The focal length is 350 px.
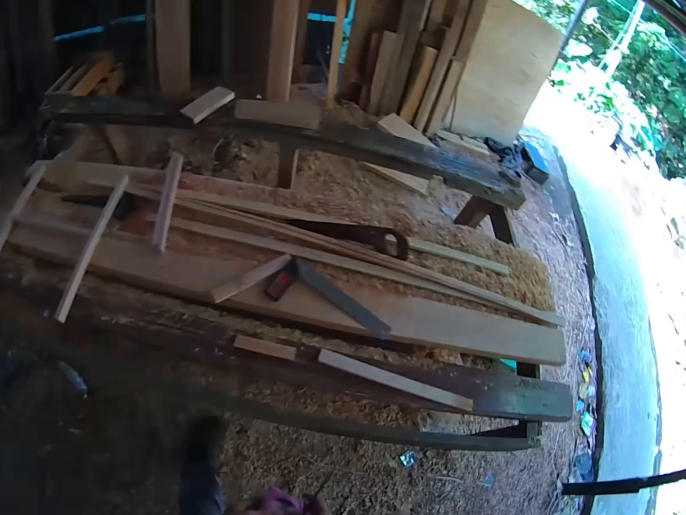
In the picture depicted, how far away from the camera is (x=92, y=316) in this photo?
2.320 feet

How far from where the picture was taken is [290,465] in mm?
1129

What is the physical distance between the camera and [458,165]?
1.334 metres

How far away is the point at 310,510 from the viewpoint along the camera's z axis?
51.1 cm

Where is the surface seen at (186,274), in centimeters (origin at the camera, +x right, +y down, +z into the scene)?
(-38.8, 4.0, 79.9)

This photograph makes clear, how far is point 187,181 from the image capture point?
96.9 centimetres

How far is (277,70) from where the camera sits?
177.4cm

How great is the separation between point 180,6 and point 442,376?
2.141m

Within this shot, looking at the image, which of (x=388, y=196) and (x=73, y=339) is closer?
(x=73, y=339)

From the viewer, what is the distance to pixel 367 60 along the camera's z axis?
1.989 metres

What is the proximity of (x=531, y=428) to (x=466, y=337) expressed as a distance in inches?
15.29

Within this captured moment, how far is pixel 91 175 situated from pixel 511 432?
5.103 feet

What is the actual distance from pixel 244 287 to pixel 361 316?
0.298 meters

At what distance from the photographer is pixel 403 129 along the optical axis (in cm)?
224.5

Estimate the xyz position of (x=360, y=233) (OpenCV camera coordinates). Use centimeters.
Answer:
(5.2, -6.9, 98.4)

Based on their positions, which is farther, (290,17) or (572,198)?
(572,198)

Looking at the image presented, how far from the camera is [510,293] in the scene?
103.4 centimetres

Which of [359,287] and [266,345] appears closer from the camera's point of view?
[266,345]

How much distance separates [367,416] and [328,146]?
106.3 cm

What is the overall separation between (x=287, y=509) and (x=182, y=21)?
2.225 meters

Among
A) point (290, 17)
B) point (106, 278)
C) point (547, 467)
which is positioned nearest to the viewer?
point (106, 278)

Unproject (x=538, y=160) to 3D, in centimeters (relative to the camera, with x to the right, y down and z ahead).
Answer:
(184.9, -88.5, 273.2)

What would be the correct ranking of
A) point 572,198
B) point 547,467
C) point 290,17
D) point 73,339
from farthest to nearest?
point 572,198, point 290,17, point 547,467, point 73,339
